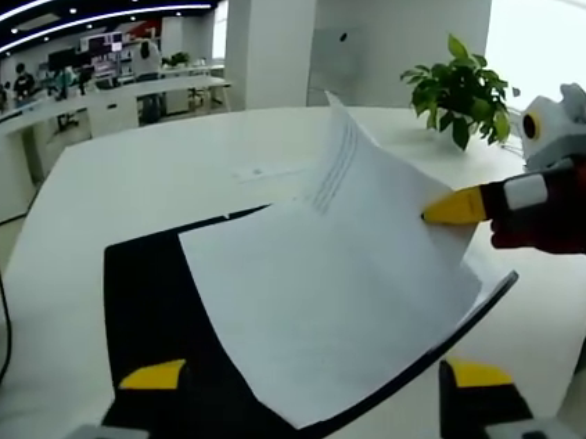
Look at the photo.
Query: What distance separates the plant near (463,100) from the camera? [meters]
Result: It's about 0.74 m away.
Query: Please determine how far apart the surface at (196,38) and the surface at (301,319) are. [meters]
Result: The distance is about 8.25 m.
Query: What is the depth separation between the surface at (301,319) and the surface at (340,38), the farther of the two? [meters]
Result: It's 2.72 m farther away.
